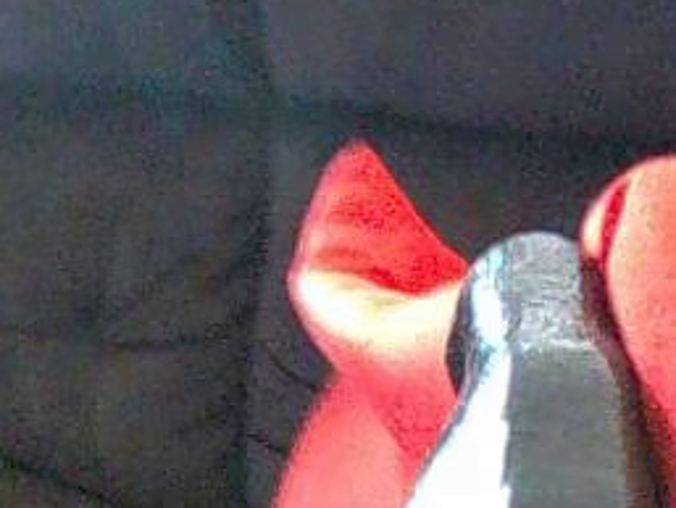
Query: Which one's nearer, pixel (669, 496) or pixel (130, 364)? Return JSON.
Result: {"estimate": "pixel (669, 496)"}
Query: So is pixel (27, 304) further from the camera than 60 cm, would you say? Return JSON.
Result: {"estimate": true}
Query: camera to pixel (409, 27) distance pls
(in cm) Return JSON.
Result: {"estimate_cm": 57.4}
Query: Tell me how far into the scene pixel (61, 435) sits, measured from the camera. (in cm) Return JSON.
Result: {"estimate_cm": 83.6}
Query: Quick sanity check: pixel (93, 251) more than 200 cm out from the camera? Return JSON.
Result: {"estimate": false}
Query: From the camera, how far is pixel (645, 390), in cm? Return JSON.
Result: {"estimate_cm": 6.4}
